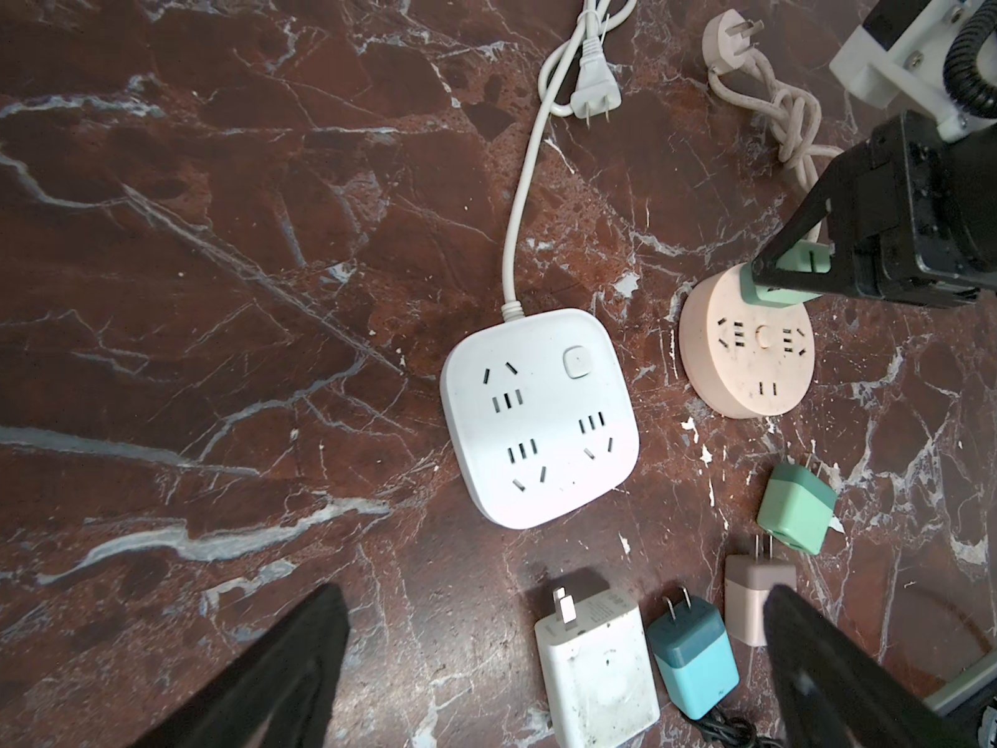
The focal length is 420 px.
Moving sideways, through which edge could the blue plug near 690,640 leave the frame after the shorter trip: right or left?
right

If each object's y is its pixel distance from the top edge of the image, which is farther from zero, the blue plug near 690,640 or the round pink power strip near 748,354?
the blue plug

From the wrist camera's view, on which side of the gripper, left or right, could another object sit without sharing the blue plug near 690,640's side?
left

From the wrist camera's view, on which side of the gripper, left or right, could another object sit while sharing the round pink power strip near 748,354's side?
right

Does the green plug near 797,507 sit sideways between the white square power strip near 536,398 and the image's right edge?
yes

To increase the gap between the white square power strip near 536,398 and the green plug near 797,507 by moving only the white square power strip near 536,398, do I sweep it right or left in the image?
left

